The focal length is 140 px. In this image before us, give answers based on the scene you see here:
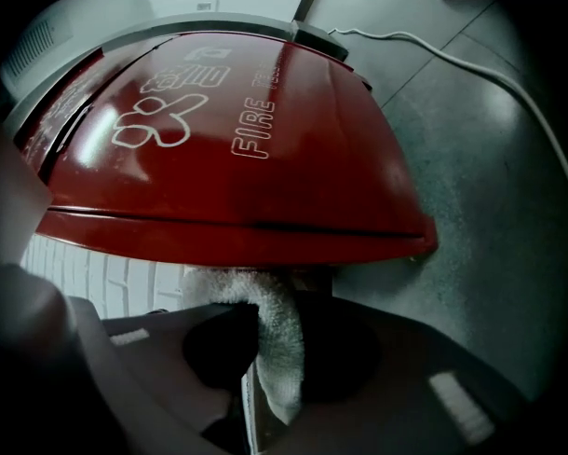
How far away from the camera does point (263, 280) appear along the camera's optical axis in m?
0.09

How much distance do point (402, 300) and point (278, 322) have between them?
20.6 centimetres

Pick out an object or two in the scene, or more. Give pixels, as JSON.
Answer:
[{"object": "floor", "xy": [493, 233]}]

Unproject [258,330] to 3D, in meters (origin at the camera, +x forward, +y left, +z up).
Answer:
(0.081, 0.017, -0.069)

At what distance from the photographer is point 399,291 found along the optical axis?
16.7 centimetres

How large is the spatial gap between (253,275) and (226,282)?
0.065 feet

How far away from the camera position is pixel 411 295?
0.15 metres

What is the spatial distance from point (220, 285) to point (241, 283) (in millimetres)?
16

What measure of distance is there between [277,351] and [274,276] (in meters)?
0.05

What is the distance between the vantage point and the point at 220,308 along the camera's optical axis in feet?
0.23

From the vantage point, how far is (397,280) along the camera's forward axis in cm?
17.3

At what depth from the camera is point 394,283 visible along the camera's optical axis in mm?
176

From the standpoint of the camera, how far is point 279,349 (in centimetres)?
7.4

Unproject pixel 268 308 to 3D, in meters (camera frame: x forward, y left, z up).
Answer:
(0.082, 0.010, -0.051)

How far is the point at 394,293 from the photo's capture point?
173 mm
